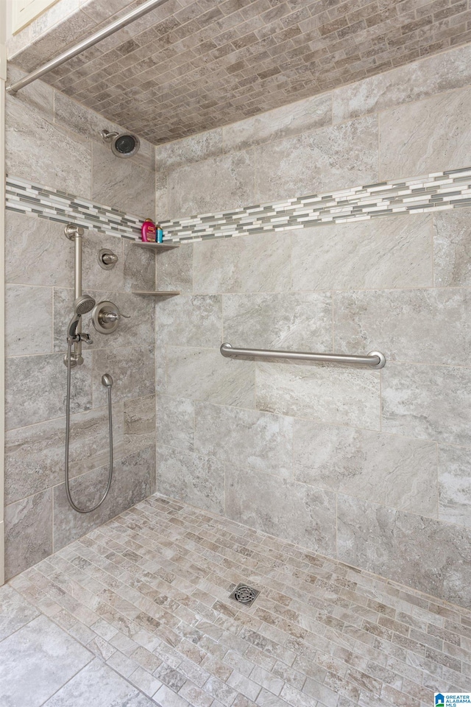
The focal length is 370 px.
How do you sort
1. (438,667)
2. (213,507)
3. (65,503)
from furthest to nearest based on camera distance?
(213,507) > (65,503) > (438,667)

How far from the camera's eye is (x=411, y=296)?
1469 mm

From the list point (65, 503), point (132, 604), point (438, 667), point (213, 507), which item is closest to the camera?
point (438, 667)

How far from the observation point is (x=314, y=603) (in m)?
1.42

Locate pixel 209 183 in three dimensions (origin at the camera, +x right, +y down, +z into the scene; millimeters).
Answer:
(-141, -919, 1987)

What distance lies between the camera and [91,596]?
4.73ft

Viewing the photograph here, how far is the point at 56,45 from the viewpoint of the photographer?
137cm

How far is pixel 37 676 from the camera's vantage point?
112 cm

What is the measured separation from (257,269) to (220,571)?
4.57ft

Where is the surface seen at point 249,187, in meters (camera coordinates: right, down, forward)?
(0.07, -0.84, 1.85)

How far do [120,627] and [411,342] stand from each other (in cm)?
152

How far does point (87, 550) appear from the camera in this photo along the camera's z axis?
5.65 feet

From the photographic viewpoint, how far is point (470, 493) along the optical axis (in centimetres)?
138

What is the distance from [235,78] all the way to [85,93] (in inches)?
27.1

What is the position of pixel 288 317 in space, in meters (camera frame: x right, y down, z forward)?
(0.26, -0.17, 1.75)

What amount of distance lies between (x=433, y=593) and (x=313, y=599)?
482mm

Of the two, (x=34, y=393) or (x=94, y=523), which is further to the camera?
(x=94, y=523)

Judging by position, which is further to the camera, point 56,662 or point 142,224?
point 142,224

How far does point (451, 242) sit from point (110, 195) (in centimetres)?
162

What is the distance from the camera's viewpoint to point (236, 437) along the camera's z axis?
1.94 metres

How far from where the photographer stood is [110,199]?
6.31 ft

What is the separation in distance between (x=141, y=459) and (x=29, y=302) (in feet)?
3.56

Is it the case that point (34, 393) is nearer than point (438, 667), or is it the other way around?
point (438, 667)
